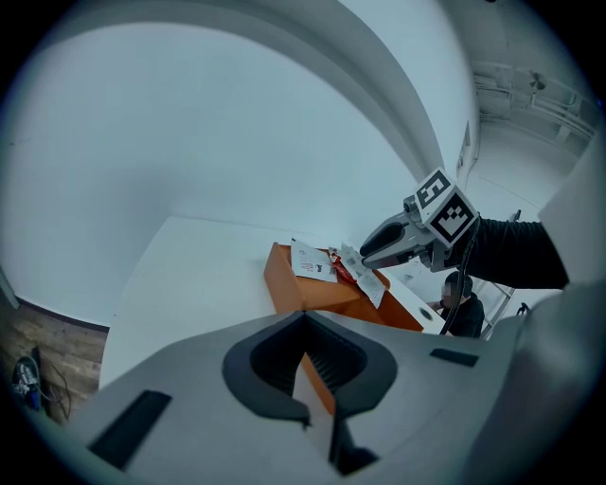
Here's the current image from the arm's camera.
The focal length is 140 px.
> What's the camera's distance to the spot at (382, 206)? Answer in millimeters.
799 millimeters.
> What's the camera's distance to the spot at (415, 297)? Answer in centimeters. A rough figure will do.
47 centimeters.
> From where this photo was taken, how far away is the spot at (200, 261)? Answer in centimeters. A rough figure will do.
25 centimeters.
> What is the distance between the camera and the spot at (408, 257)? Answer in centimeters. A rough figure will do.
20 centimeters.
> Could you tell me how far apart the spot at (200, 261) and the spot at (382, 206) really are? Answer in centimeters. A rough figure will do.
92 centimeters.
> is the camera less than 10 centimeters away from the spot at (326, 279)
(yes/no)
No.
